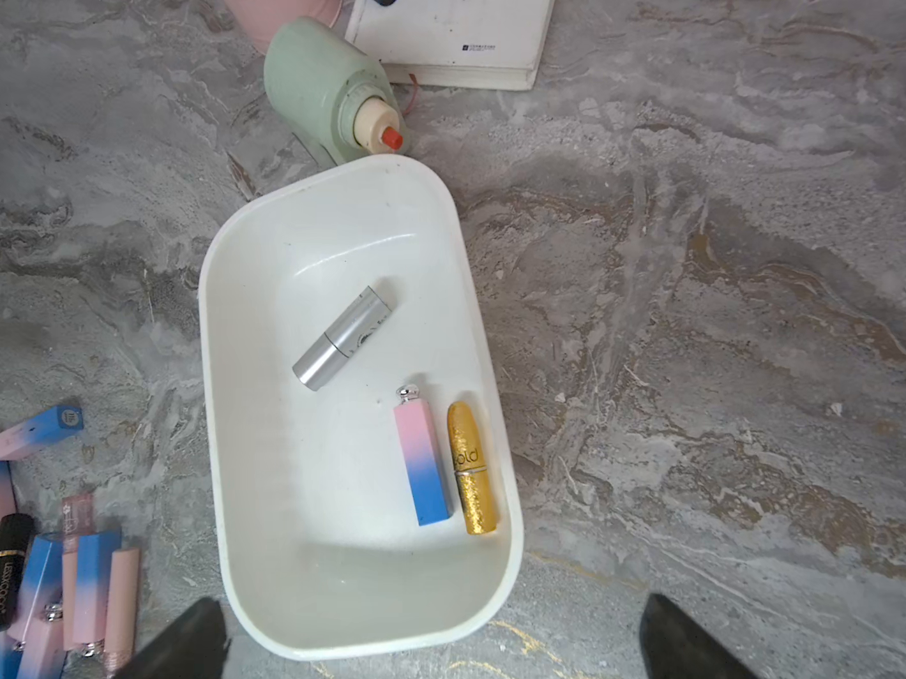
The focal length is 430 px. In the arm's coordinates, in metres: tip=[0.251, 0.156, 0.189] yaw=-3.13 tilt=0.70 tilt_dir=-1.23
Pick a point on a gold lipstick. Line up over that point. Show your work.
Gold lipstick: pixel (461, 426)
Going straight down, the gripper lands at: (502, 541)
Gap right in the image ≈ -0.028 m
Gap up in the image ≈ 0.054 m
Image right, in the arm's axes = (cos(yaw), sin(yaw)) = (cos(-3.13), sin(-3.13)) = (-1.000, -0.012)
Image up, in the arm's axes = (-sin(yaw), cos(yaw)) = (0.012, -1.000)
Move = gap right × image right + gap up × image up = -0.028 × (-1.000, -0.012) + 0.054 × (0.012, -1.000) = (0.029, -0.054) m
Goal = tip + move = (0.251, 0.156) + (0.029, -0.054) = (0.280, 0.102) m
Length of the move = √(0.029² + (-0.054)²) = 0.061 m
Lined up to begin with (within 0.02 m)? 0.061 ≥ 0.02, so no
